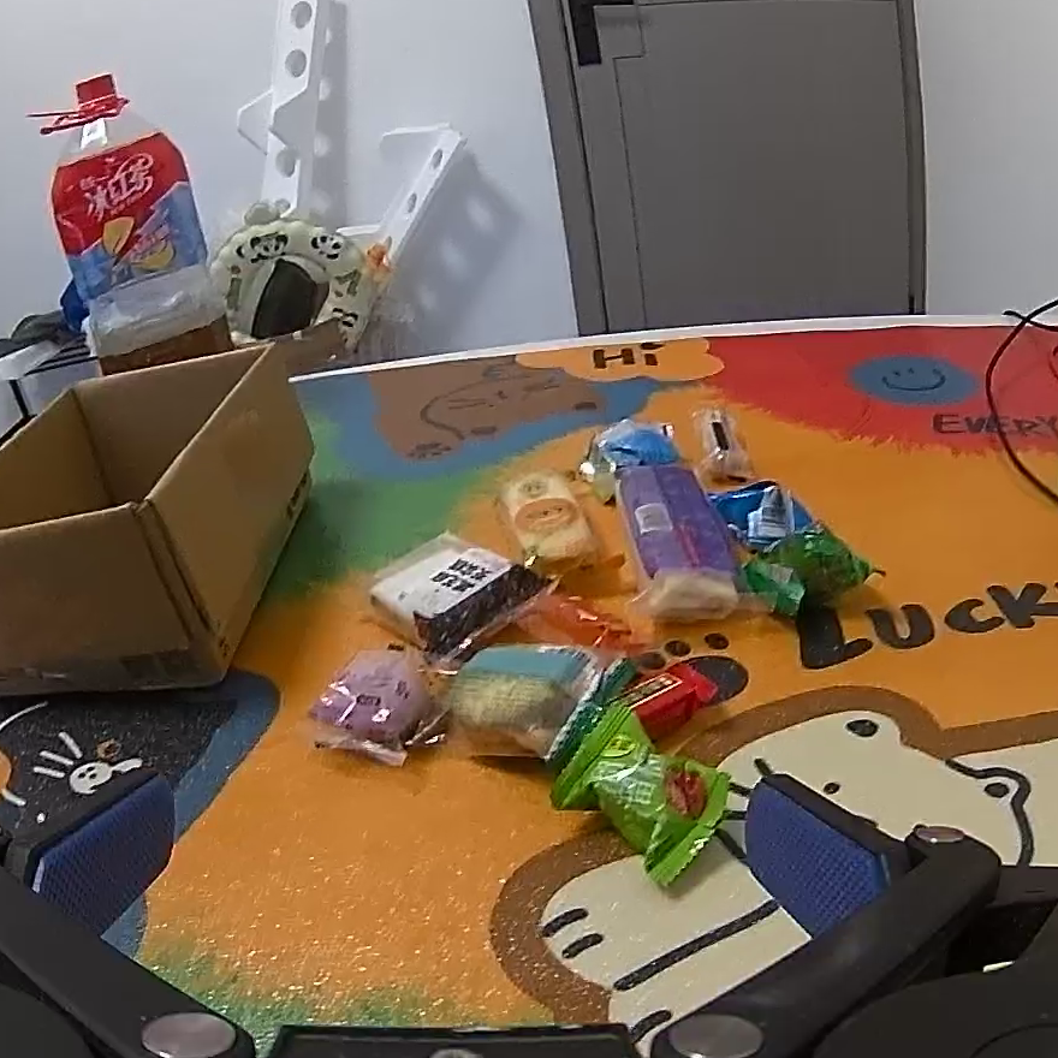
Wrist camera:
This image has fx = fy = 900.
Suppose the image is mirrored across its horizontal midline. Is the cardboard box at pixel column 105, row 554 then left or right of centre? Left
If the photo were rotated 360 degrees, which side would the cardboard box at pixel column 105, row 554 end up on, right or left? Left
